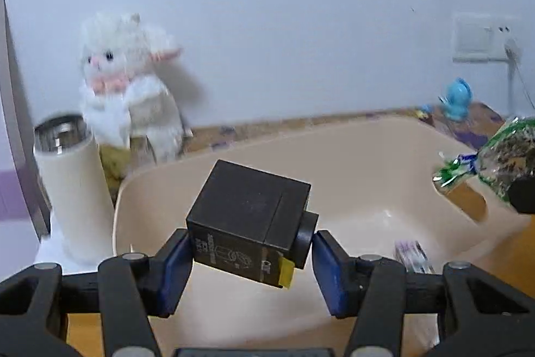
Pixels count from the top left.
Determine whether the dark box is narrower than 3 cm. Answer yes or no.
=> no
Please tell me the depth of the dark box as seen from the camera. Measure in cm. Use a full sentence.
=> From the viewpoint of this photo, the dark box is 13.9 cm away.
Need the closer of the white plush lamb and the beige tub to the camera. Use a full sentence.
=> Between the white plush lamb and the beige tub, the one closer to the camera is the beige tub.
